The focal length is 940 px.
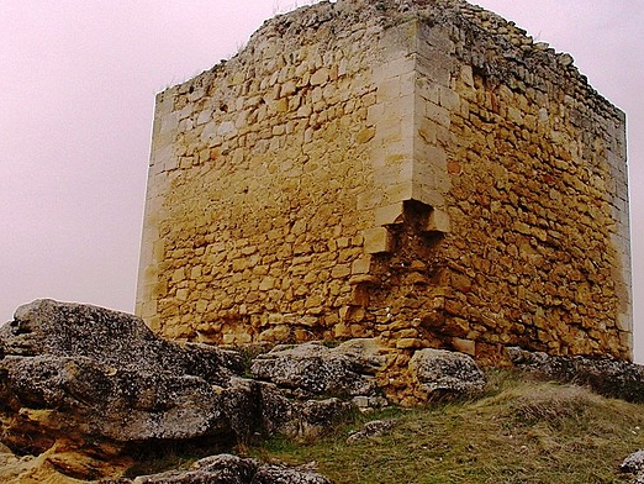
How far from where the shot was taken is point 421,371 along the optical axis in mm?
8263

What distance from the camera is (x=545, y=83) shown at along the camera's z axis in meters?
10.8

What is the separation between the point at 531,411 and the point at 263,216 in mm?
3781

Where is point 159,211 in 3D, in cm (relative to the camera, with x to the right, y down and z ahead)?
(-195, -36, 1134)

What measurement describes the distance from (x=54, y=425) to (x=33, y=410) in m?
0.20

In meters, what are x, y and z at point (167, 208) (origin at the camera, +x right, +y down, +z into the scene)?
(-1.85, -0.41, 11.29)

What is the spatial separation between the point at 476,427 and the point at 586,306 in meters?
4.05

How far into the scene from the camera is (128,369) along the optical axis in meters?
6.92

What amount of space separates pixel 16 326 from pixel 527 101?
6.05 metres

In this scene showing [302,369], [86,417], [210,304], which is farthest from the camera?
[210,304]

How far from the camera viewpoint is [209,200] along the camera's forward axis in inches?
424

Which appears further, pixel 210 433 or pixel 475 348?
pixel 475 348

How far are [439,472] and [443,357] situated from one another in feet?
7.06

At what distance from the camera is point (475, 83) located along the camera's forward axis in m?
9.77

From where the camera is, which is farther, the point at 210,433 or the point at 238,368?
the point at 238,368

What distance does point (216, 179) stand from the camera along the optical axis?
1078 centimetres

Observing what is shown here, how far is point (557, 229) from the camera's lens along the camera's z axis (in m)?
10.5

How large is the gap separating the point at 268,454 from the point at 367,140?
11.5 feet

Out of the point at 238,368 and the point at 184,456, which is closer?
the point at 184,456

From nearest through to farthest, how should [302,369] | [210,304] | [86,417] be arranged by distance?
[86,417]
[302,369]
[210,304]

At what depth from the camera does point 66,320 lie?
284 inches

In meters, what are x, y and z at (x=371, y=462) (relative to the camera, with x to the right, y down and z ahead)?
(0.36, 1.58, 6.73)

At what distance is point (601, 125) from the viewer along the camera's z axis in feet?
38.4
